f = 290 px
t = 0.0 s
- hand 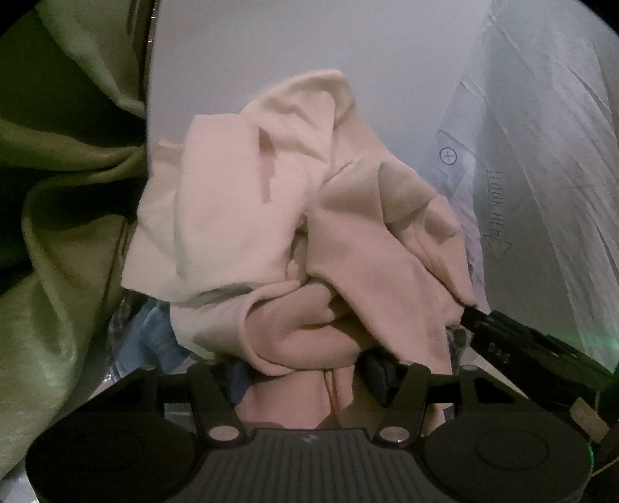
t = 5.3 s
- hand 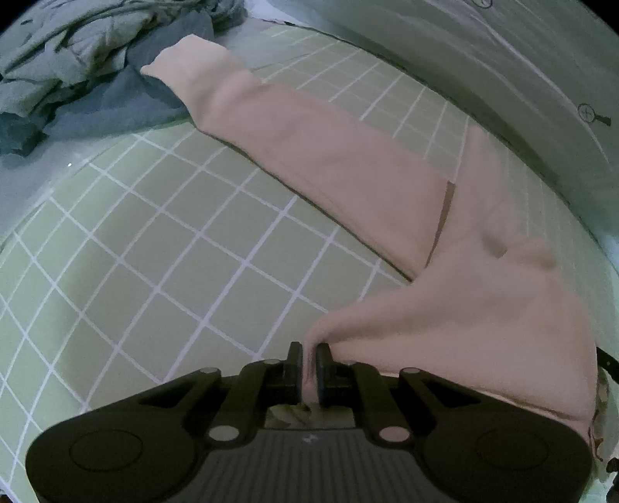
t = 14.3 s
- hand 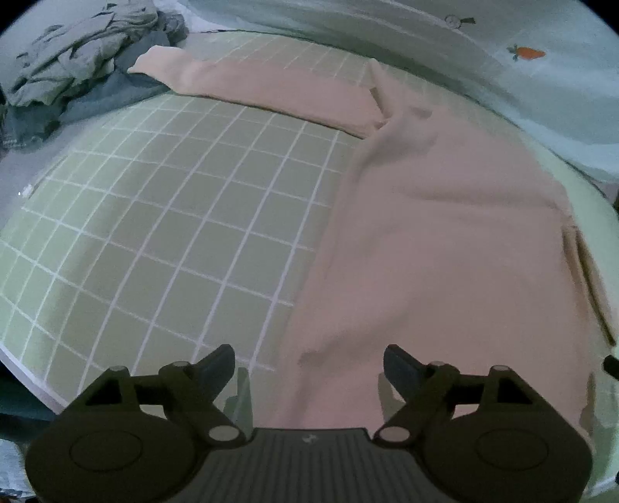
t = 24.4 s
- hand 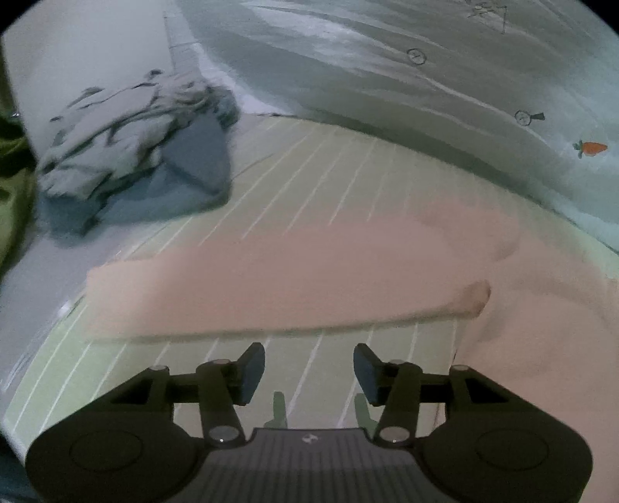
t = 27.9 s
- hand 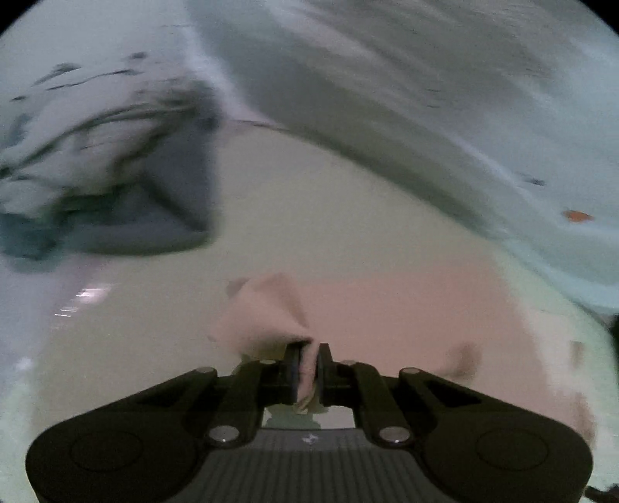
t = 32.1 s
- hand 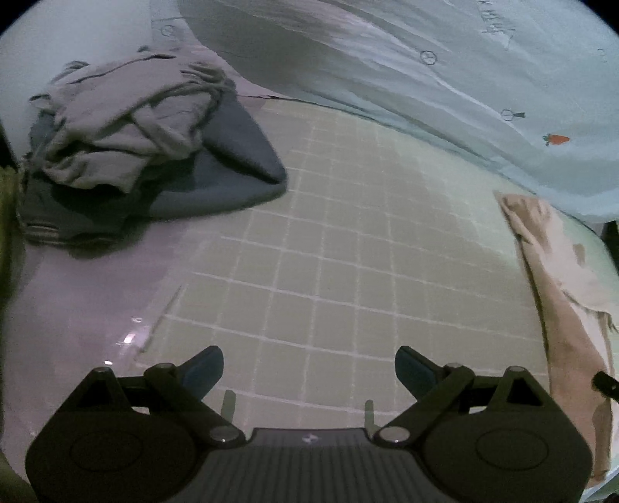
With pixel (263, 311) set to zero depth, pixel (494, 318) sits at 4.4 centimeters.
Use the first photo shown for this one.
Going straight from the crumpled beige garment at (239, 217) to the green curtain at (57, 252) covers 13.7 centimeters.
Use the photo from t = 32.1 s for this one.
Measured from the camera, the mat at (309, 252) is 28.4 centimeters away.
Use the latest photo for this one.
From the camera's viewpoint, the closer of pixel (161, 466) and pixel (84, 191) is pixel (161, 466).
